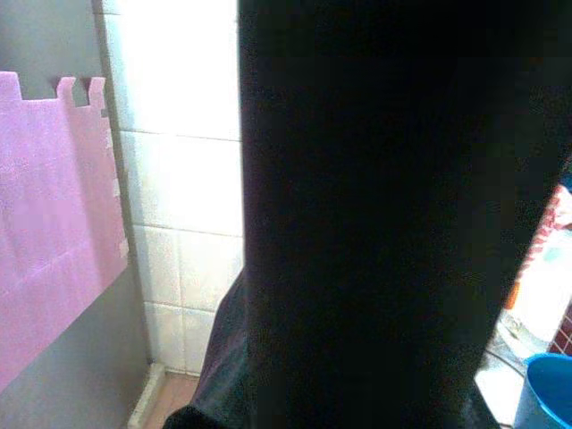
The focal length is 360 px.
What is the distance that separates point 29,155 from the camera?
0.527 meters

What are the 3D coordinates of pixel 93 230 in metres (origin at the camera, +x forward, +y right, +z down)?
(0.698, -0.370, 0.042)

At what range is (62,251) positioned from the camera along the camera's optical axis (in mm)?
611

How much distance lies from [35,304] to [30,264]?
65 millimetres

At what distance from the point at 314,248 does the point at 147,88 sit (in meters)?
0.847

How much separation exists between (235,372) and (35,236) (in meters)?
0.598

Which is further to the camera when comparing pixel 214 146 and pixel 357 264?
pixel 214 146

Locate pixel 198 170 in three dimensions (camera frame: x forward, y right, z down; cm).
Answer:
(86.2, -20.7, -9.0)

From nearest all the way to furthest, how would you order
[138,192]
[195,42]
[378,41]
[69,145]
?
[378,41]
[69,145]
[195,42]
[138,192]

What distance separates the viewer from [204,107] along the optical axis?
80.3 centimetres

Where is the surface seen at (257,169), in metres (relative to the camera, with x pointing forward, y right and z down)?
(0.062, -0.005, -0.007)

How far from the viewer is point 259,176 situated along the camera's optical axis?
6.2 cm

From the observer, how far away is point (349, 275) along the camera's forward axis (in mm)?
68

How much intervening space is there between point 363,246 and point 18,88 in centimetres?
60.7

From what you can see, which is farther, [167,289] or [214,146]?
[167,289]

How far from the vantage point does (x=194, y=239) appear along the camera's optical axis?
0.935m

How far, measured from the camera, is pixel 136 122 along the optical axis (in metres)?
0.840

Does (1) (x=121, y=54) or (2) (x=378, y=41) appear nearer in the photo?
(2) (x=378, y=41)

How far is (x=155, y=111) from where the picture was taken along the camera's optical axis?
0.823 metres

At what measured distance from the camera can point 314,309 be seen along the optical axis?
0.071m

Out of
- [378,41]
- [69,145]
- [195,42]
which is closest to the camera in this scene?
[378,41]

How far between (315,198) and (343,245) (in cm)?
1.0

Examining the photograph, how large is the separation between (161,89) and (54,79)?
10.01 inches
